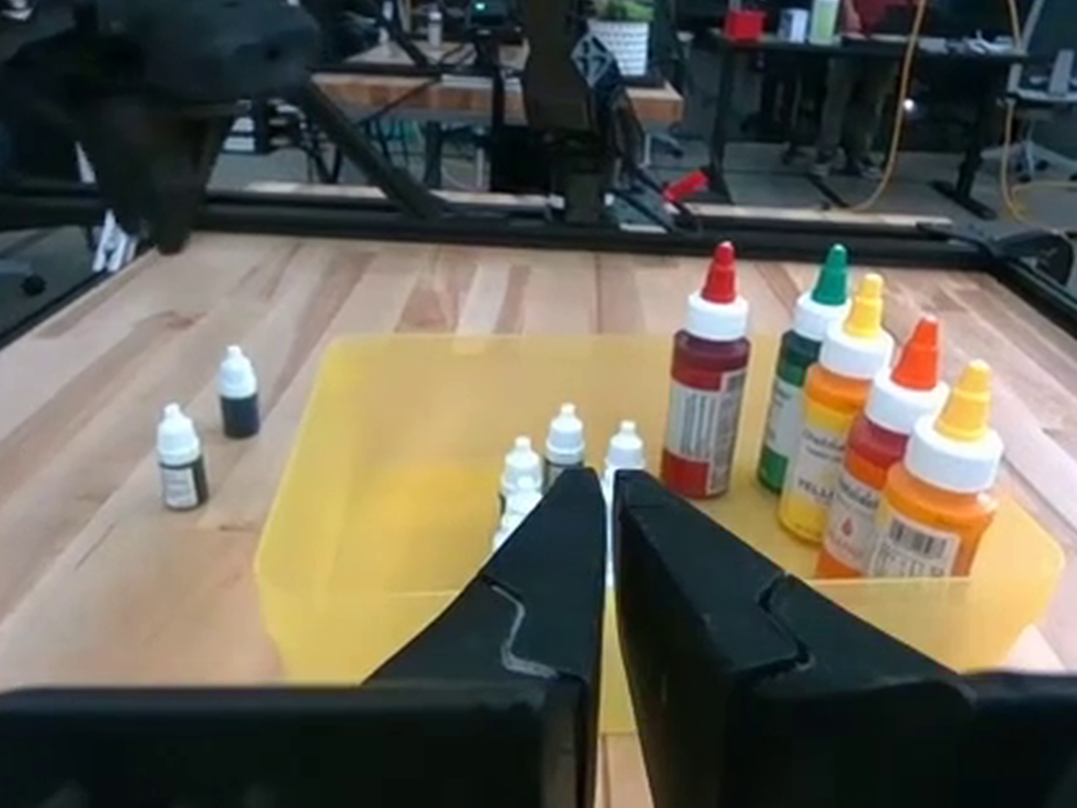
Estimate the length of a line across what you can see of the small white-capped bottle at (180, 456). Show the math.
Real size ≈ 4.8 cm
Edge pixels: (173, 403), (187, 507)
Size in pixels = sqrt((187 - 173)^2 + (507 - 403)^2) = 105 px
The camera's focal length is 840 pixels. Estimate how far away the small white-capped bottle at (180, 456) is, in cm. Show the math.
Depth = focal length * real size / size in pixels = 840 * 4.8 / 105 = 38.4 cm
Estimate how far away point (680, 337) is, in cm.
37.8
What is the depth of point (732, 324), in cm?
36.4
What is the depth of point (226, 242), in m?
0.728
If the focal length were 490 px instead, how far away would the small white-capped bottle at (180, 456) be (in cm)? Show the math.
Depth = focal length * real size / size in pixels = 490 * 4.8 / 105 = 22.4 cm
